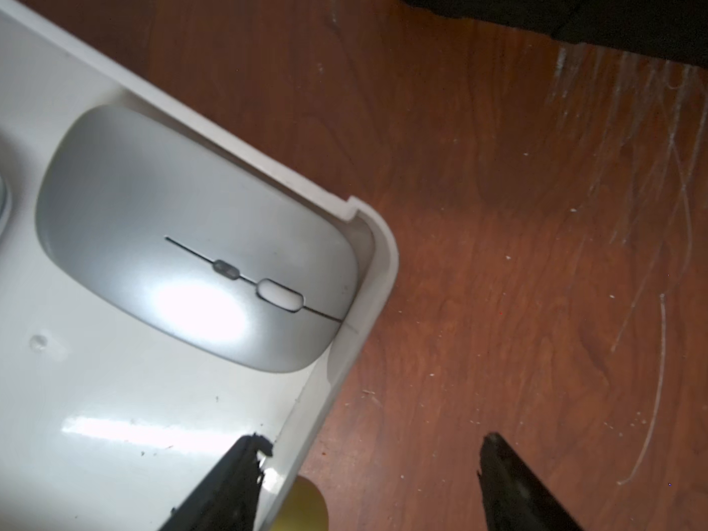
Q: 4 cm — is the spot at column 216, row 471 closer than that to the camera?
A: no
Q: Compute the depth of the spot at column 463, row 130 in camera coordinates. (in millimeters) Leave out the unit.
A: 196
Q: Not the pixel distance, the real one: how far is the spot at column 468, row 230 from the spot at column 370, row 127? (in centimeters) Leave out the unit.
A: 8.1
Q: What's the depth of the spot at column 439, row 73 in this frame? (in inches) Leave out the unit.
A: 7.7
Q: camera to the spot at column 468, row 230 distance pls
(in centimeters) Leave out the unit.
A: 20.0
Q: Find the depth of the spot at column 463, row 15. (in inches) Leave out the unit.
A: 7.1
